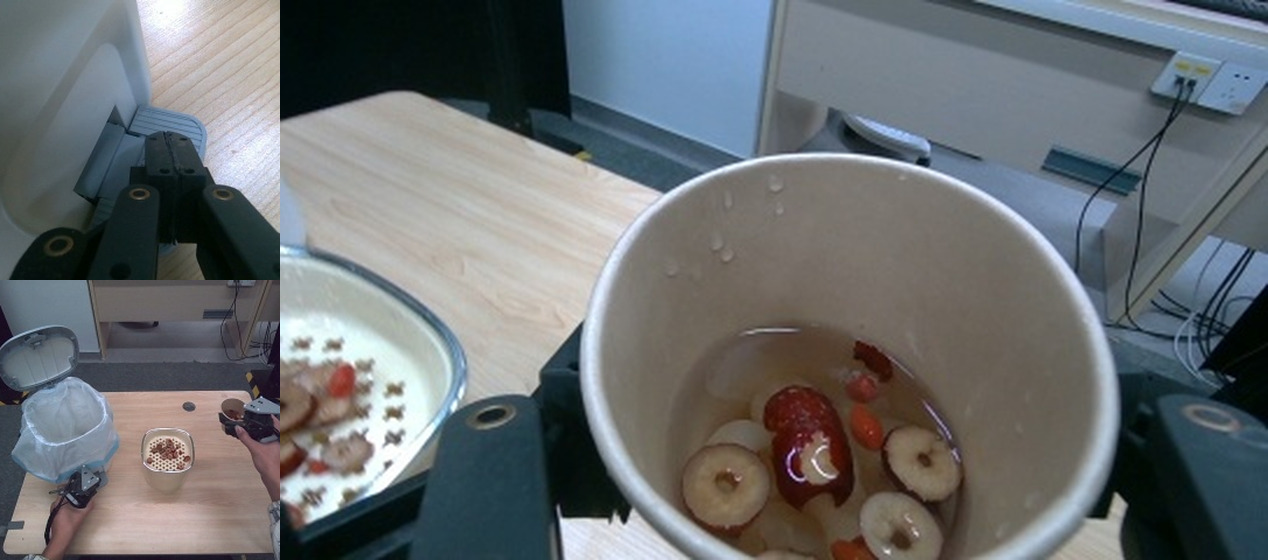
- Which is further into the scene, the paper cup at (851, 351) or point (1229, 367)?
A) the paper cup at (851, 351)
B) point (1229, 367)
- B) point (1229, 367)
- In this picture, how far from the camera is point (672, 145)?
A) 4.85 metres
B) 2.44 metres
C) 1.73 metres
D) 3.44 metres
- C) 1.73 metres
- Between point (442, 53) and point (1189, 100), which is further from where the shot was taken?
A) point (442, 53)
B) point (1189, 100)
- A) point (442, 53)
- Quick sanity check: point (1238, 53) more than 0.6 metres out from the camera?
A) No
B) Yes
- B) Yes
